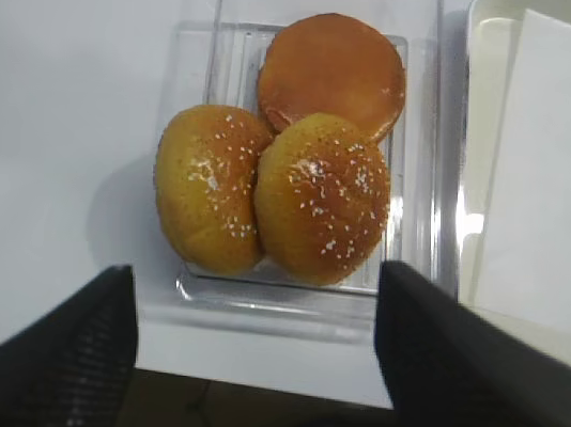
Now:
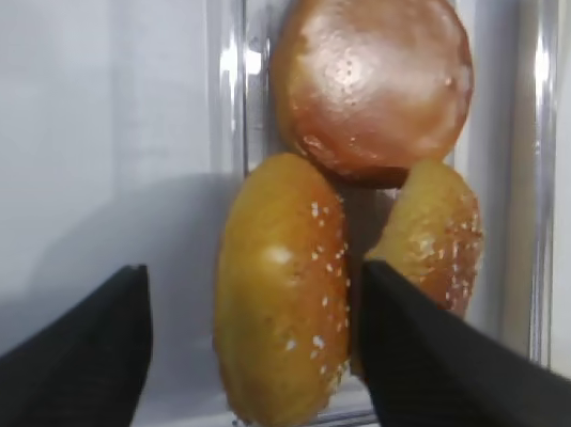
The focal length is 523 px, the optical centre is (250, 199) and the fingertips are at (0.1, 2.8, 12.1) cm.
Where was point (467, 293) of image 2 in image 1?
[345, 195]
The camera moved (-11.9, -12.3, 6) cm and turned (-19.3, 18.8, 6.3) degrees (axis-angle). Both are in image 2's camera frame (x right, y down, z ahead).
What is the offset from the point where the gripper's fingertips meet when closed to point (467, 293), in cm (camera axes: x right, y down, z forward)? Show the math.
In image 1: (345, 195)
Lens distortion: small
Corrected for the turn = (345, 195) rotated by (19.3, -18.8, -6.3) degrees = (160, 9)
Parallax in x = 160 - 467 = -307 px
Pixels from centre = 160 - 250 = -90 px
Depth = (focal length × move right - pixels from centre × move ahead) / parallax = (523 × (-11.9) - (-90) × 6) / (-307) = (-6223.7 - (-540)) / (-307) = -5683.7 / (-307) = 18.5 cm
Right of the camera = (x - centre x) × depth / focal length = (467 - 250) × 18.5 / 523 = 7.7 cm
Down from the camera = (y - centre y) × depth / focal length = (293 - 199) × 18.5 / 523 = 3.3 cm
From the fingertips = (right, down, depth) - fingertips = (7.7, 3.3, 18.5) - (0.1, 2.8, 12.1) = (7.6, 0.5, 6.4) cm
If I closed now, would that point be between the fingertips? no
